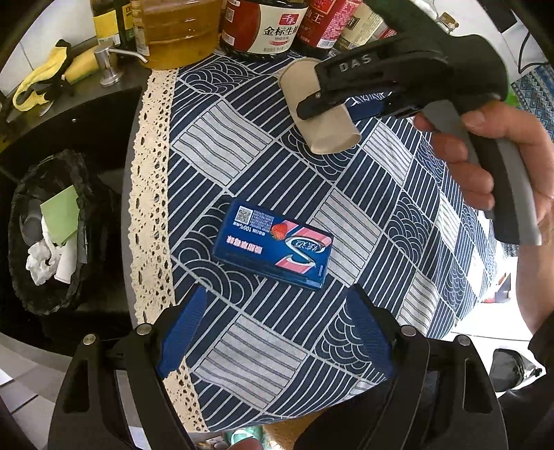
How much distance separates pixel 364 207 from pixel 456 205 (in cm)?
22.8

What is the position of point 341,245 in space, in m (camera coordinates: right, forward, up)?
(0.061, 0.200, -0.014)

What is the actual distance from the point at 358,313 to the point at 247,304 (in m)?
0.100

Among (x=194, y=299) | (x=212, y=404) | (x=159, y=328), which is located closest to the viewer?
(x=159, y=328)

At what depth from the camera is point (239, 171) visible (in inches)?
7.29

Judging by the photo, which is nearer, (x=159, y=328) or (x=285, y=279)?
(x=159, y=328)

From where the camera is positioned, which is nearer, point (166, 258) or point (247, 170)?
point (166, 258)

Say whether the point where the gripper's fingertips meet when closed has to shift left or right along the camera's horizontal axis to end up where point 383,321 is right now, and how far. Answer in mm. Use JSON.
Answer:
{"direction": "right", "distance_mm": 45}

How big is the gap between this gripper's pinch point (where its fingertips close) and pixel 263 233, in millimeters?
46

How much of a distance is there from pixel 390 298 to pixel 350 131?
0.179 metres

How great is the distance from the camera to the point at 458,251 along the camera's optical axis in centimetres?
25.9

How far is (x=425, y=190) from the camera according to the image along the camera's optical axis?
0.253 meters

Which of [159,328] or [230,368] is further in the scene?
[230,368]

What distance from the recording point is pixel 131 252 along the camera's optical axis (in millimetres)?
148

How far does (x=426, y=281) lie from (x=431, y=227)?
0.075 m

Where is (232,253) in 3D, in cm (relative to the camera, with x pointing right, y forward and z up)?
(-3.3, 15.2, -1.6)

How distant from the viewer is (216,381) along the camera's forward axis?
145 millimetres

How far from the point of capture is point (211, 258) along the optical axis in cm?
16.7

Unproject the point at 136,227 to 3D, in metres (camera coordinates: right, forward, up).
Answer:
(-0.119, 0.152, 0.003)

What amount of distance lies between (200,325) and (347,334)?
137 mm

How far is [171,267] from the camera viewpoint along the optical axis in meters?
0.156

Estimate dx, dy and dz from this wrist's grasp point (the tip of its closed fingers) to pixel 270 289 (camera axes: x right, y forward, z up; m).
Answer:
(-0.006, 0.045, -0.014)

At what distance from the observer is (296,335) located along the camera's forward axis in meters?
0.174

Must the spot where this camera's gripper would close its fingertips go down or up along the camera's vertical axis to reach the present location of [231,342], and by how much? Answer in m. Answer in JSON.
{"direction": "down", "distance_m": 0.057}

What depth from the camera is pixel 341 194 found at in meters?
0.210

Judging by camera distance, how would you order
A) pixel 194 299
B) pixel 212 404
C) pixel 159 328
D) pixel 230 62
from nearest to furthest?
pixel 159 328 → pixel 194 299 → pixel 212 404 → pixel 230 62

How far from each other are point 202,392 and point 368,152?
311 mm
